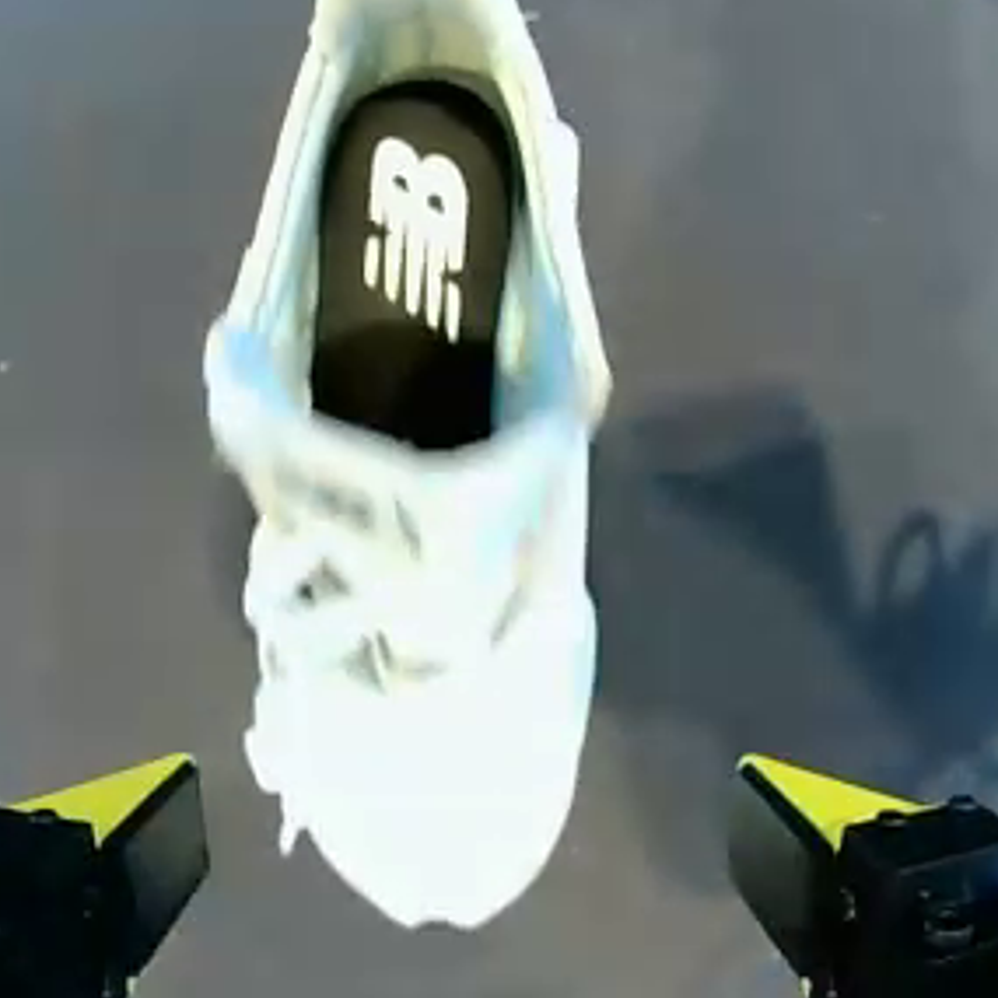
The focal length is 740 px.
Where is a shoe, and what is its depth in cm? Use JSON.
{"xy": [400, 351], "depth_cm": 22.1}
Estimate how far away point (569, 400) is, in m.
0.15
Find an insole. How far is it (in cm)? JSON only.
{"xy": [418, 176], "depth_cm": 21.0}
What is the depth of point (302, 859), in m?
0.26
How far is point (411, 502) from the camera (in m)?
0.15
